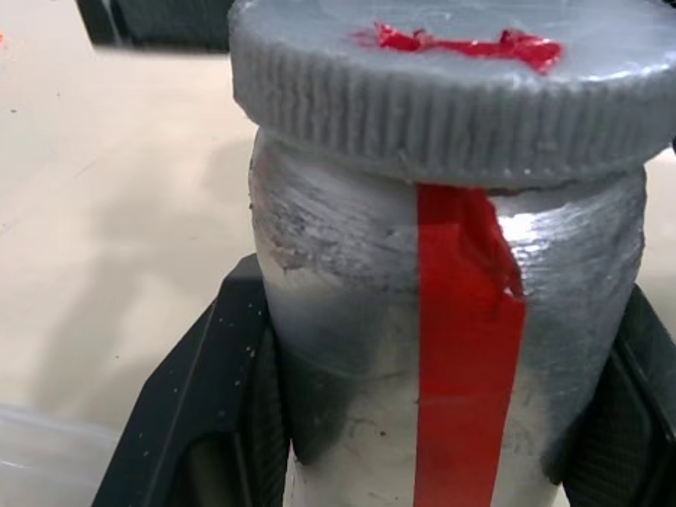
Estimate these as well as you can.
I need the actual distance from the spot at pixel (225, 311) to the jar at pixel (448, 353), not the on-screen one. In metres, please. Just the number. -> 0.030
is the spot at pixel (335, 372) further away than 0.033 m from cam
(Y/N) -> Y
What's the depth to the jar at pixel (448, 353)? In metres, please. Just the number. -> 0.057
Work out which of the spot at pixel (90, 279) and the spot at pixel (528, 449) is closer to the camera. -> spot at pixel (528, 449)
